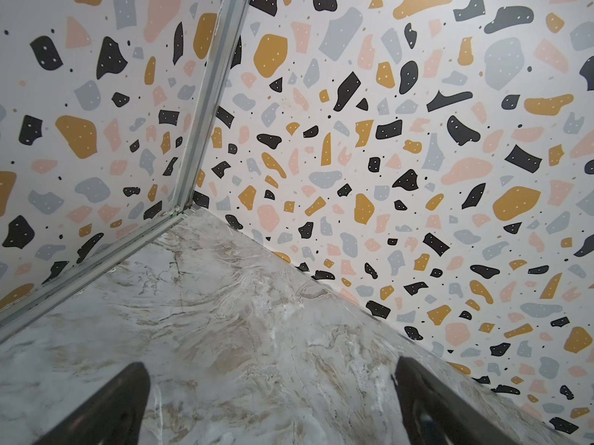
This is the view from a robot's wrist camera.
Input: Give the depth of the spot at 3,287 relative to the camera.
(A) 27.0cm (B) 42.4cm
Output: (A)
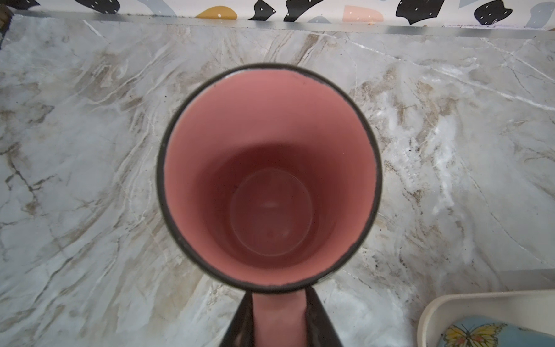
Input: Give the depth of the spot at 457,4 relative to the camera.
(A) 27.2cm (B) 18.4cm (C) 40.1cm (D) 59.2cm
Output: (A)
